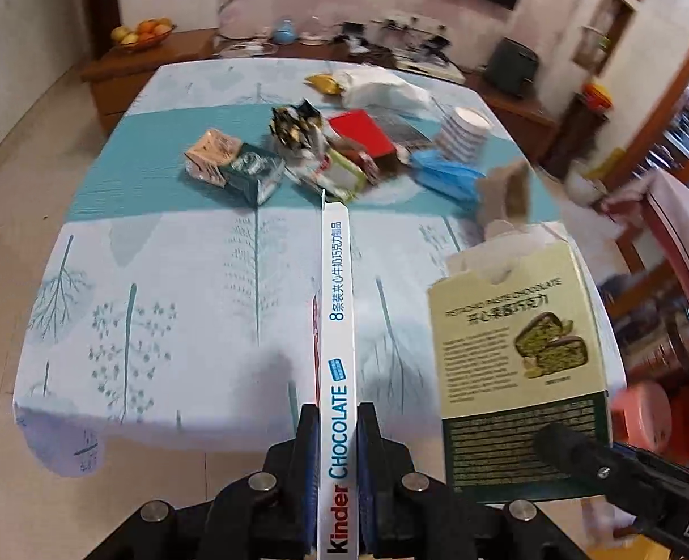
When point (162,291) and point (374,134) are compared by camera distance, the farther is point (374,134).
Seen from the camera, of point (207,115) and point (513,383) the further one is point (207,115).
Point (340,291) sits 131 mm from the camera.
